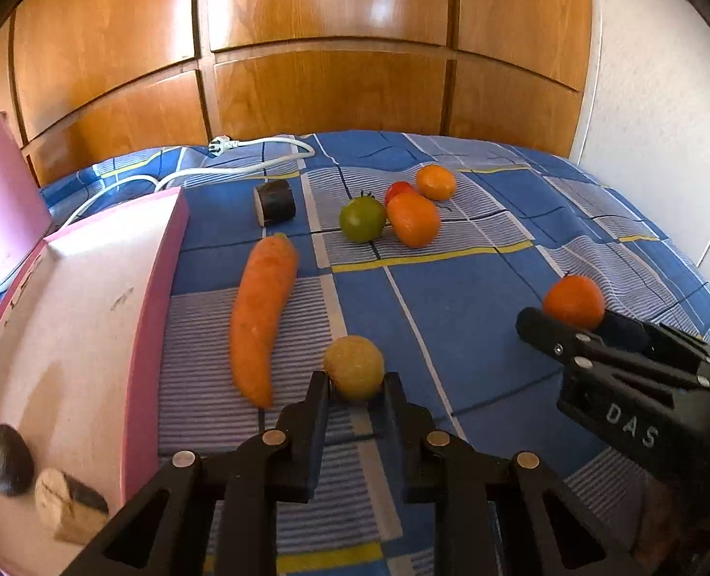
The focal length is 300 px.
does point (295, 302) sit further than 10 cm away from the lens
Yes
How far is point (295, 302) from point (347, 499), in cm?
Around 10.8 cm
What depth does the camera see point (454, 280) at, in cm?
Around 18.0 cm
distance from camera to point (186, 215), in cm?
Around 22.6 cm
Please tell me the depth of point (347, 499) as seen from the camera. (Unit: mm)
Around 87 mm
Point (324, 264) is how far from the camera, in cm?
Around 19.1 cm
